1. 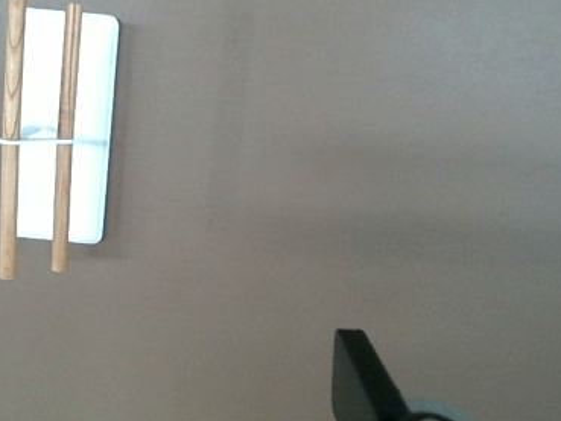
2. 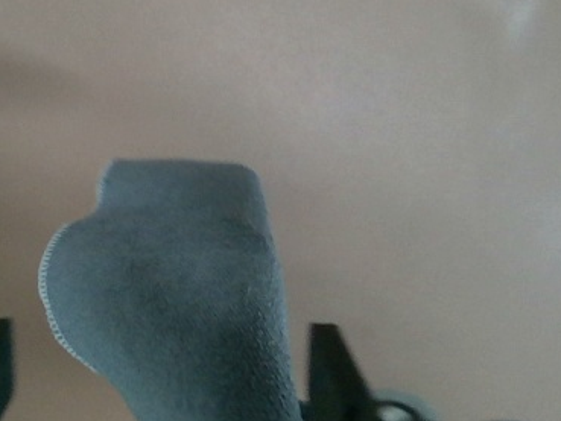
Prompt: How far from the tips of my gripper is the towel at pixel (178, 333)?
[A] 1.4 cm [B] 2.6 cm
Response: B

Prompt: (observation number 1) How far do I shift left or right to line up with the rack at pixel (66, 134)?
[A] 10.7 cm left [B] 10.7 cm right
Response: A

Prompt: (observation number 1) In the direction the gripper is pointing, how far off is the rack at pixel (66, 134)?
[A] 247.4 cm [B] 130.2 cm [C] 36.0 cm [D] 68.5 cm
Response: C

